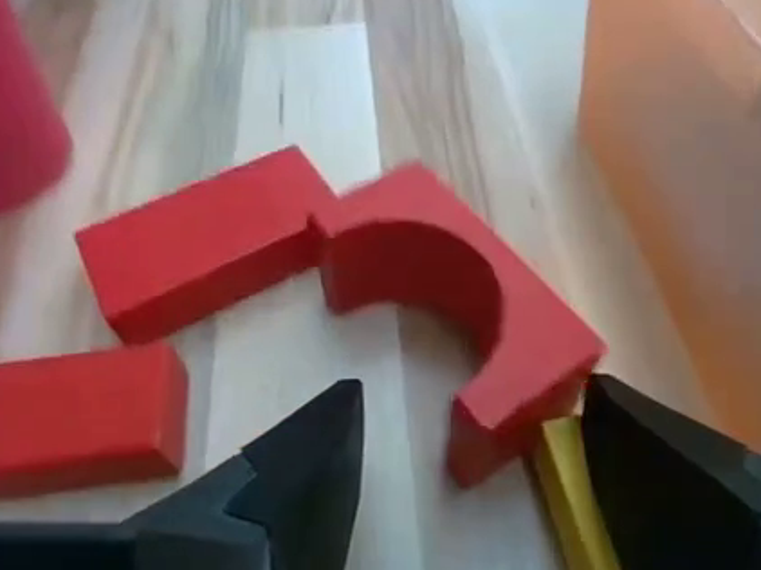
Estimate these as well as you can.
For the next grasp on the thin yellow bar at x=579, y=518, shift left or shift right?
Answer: Right
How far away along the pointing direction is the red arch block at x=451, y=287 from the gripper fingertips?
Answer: Roughly 1.1 inches
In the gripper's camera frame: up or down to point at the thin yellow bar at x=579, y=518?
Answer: Down
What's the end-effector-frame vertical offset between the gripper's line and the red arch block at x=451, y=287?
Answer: 0.5 inches up
